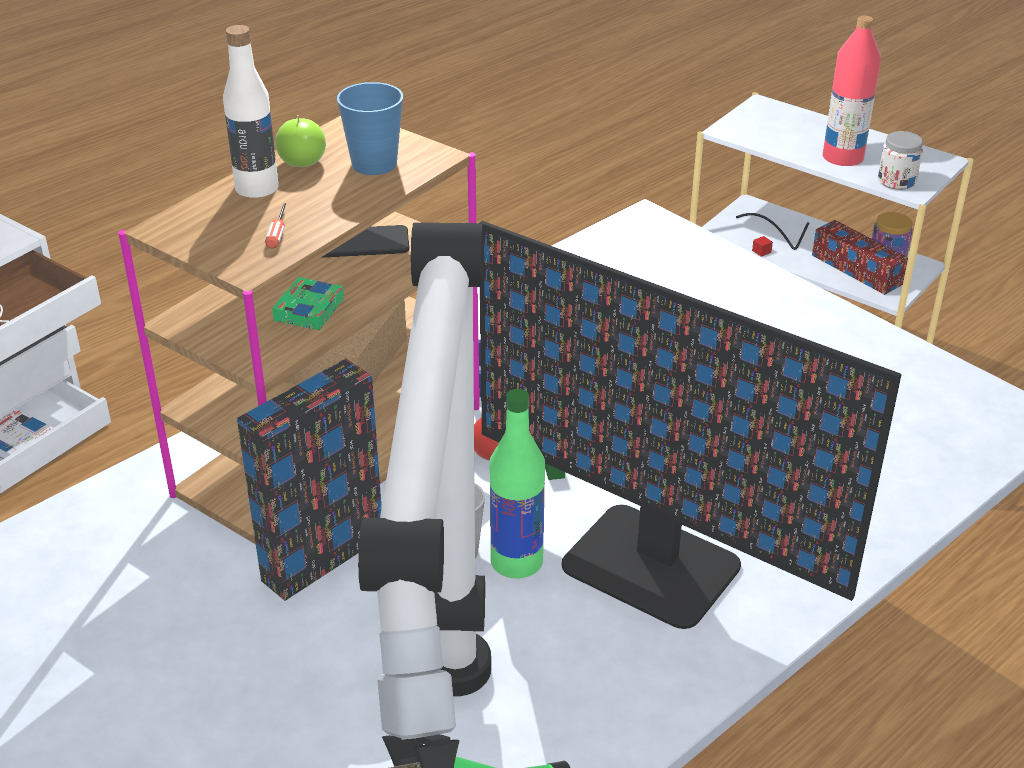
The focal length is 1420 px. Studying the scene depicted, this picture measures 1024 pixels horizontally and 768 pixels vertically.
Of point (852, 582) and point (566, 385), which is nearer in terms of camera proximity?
point (852, 582)

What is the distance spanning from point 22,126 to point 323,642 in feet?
11.476

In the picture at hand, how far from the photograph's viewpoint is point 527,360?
196.6 centimetres

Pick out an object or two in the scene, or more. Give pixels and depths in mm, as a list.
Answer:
- box (311,475): 1908 mm

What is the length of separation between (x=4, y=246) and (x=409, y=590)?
91.20 inches

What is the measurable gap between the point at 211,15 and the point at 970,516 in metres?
4.299

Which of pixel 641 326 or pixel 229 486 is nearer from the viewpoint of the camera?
pixel 641 326

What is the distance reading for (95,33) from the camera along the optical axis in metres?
5.485

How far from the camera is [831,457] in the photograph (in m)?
1.736

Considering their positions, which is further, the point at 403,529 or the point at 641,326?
the point at 641,326

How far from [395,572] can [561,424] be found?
2.244ft

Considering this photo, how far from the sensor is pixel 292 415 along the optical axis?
1838 millimetres

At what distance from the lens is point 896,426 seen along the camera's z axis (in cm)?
229.6

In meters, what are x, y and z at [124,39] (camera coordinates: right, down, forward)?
(-1.486, -1.321, 5.441)

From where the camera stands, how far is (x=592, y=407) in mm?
1938

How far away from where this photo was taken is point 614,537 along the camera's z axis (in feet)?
6.810

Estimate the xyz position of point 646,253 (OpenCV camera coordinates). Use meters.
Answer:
(0.257, -0.249, 2.708)

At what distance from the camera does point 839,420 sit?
1700 millimetres
